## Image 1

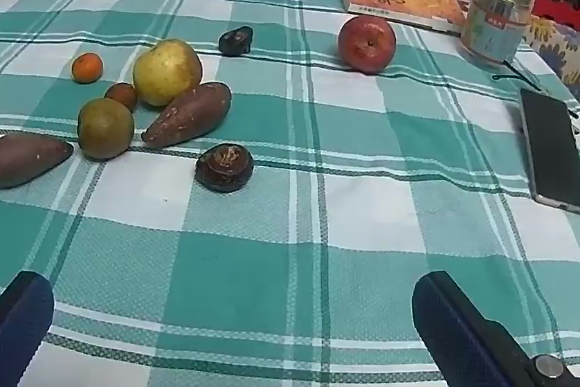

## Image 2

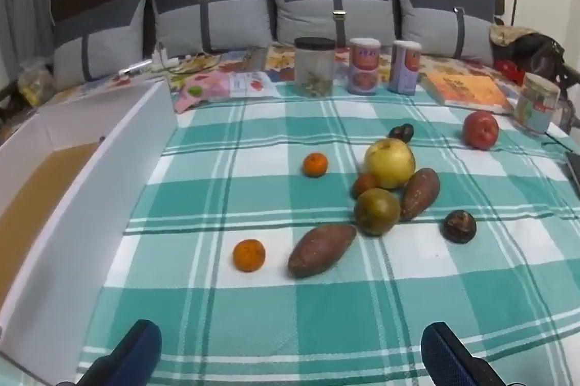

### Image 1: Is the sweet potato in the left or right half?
left

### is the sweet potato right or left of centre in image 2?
right

